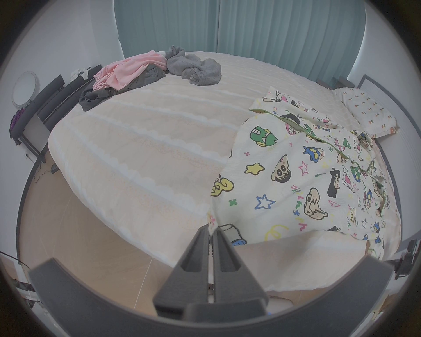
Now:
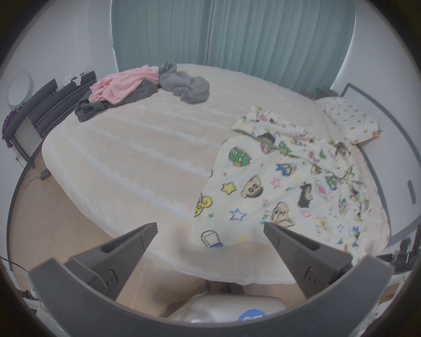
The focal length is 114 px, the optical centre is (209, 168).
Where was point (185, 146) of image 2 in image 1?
[194, 127]
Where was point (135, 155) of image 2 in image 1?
[137, 139]
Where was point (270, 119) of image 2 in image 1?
[292, 101]
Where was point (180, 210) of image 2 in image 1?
[186, 202]
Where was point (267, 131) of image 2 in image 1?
[289, 112]
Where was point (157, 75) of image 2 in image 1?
[164, 59]
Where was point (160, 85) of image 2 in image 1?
[167, 70]
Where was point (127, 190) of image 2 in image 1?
[125, 177]
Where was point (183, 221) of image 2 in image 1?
[191, 217]
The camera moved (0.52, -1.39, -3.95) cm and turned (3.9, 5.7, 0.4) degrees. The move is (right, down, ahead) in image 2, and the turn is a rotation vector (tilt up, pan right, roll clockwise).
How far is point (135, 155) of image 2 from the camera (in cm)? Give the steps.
Match in image 1: (137, 139)
Lens distortion: too large to triangulate
Estimated depth: about 21.0 cm
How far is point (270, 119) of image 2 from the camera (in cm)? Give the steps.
Match in image 1: (292, 101)
Lens distortion: too large to triangulate
Estimated depth: about 32.9 cm
